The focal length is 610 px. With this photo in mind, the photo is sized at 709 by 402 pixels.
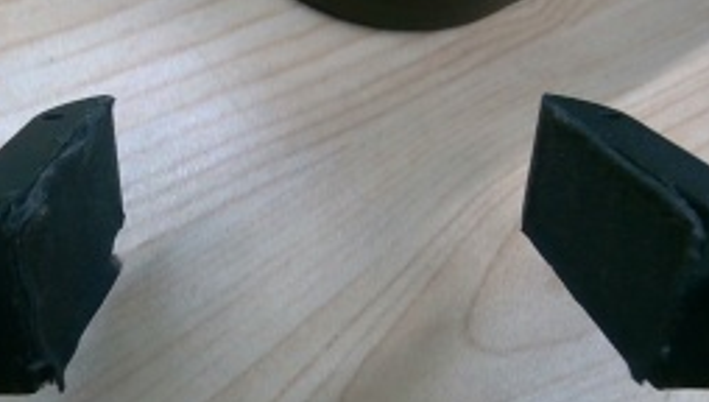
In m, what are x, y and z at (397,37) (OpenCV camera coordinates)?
(0.010, -0.038, 0.140)

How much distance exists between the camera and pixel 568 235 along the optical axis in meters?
0.097

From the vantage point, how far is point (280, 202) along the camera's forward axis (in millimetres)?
118

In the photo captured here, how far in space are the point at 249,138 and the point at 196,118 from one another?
0.012 meters

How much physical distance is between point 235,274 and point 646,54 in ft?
0.369

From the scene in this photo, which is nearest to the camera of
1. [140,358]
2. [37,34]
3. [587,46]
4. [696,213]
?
[696,213]

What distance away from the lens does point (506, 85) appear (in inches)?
5.53

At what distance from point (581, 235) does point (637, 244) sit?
0.039 feet

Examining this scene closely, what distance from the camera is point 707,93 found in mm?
151

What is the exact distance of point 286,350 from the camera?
4.20 inches

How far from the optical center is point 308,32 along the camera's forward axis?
0.136 m

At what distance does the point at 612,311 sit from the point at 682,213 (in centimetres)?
2.0

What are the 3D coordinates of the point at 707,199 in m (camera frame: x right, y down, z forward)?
(0.040, 0.000, 0.074)

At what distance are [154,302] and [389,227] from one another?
4.6cm

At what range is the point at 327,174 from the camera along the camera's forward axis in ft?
0.401

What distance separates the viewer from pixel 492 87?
139mm

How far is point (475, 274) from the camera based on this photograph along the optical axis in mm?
120

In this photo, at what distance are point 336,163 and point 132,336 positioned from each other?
5.1 centimetres

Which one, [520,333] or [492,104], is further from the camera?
[492,104]

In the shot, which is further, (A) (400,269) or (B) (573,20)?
(B) (573,20)

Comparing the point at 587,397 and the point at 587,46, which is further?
the point at 587,46

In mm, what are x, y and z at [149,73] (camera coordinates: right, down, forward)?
(-44, -27, 124)

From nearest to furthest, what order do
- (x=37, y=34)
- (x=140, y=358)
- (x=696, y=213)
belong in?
(x=696, y=213) < (x=140, y=358) < (x=37, y=34)
